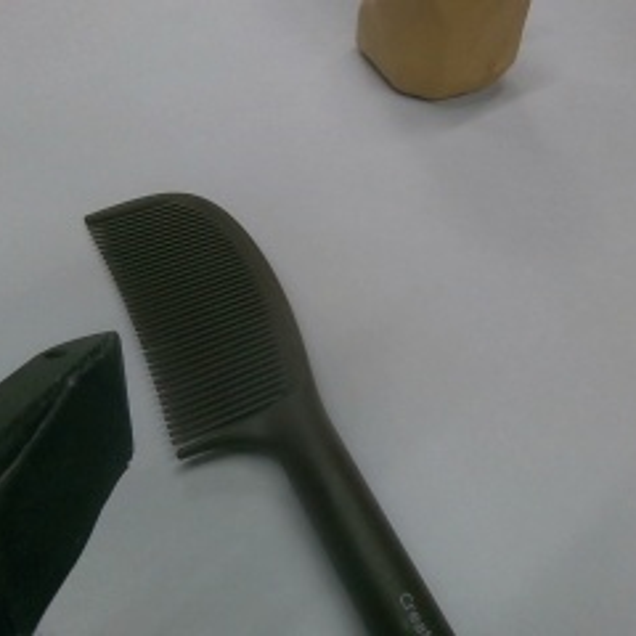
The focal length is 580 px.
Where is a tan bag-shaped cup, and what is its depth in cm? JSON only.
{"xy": [438, 46], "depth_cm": 26.7}
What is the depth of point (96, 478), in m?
0.083
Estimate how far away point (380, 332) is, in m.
0.209
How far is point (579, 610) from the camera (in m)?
0.166
